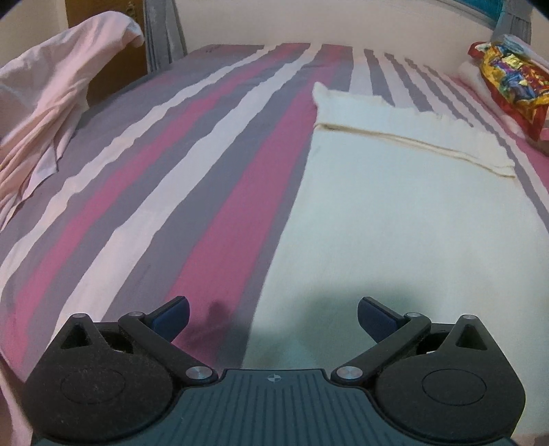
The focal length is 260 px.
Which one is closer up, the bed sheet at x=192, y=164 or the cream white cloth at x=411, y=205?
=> The cream white cloth
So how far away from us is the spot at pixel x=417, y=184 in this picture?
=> ~26.7 cm
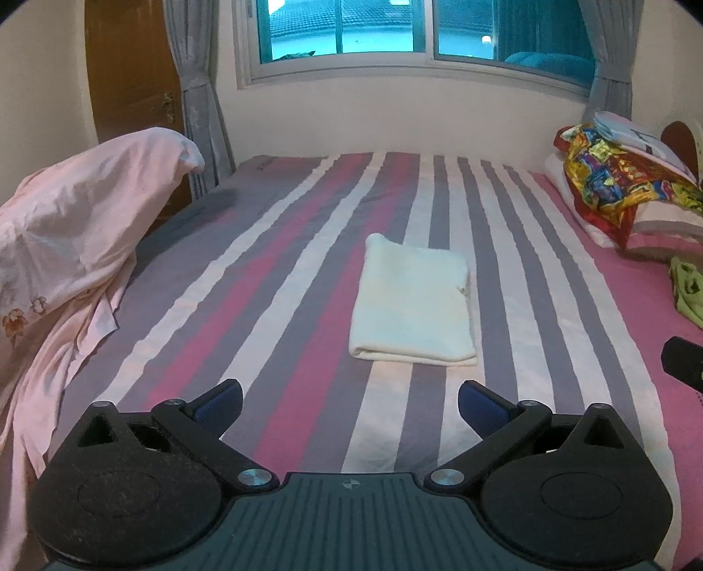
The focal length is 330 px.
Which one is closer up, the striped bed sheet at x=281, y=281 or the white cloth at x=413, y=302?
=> The white cloth
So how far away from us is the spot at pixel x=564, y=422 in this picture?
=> ~7.7 cm
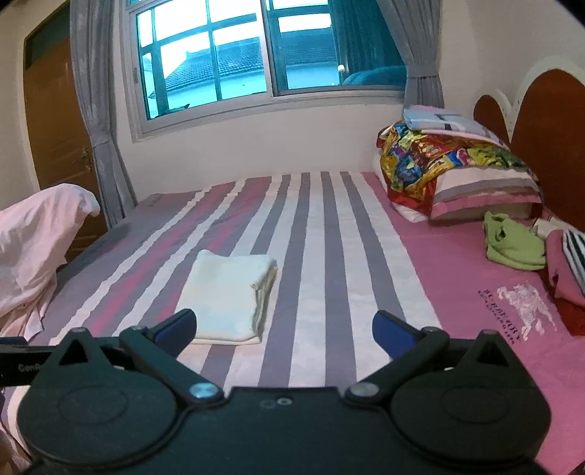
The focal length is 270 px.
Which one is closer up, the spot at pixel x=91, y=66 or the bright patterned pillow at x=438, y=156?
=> The bright patterned pillow at x=438, y=156
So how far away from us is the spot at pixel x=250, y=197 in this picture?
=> ~120.7 cm
